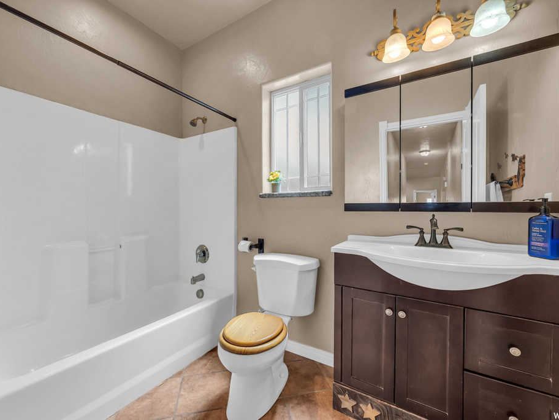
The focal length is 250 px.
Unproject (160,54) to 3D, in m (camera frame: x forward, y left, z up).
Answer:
(2.35, 1.16, 1.51)

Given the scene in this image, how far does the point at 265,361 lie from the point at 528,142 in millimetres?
1627

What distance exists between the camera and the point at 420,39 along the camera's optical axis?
4.65ft

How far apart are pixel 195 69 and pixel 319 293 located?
2.39 m

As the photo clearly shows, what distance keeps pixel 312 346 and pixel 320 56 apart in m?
2.07

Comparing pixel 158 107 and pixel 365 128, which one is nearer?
pixel 365 128

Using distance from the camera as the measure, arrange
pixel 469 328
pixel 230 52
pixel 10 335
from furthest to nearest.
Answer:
pixel 230 52
pixel 10 335
pixel 469 328

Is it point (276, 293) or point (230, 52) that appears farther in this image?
point (230, 52)

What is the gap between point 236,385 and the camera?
4.23 feet

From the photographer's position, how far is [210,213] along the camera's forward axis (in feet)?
7.22

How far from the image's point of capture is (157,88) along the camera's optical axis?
2.32 metres

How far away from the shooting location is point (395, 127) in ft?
4.87

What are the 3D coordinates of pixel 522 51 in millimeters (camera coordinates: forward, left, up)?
(1194, -1139, 742)

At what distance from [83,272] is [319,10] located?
2483 millimetres

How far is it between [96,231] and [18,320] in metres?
0.66

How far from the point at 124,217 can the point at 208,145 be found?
923 mm

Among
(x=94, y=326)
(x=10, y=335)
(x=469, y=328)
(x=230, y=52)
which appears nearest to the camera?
(x=469, y=328)

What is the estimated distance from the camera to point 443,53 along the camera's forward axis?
1.37 meters

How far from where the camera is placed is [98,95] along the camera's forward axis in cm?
192

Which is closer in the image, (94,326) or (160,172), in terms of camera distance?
(94,326)

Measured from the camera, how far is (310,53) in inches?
70.2

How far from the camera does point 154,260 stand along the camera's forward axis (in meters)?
2.17

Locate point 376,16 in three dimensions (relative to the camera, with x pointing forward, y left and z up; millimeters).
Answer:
(1544, -595, 1200)
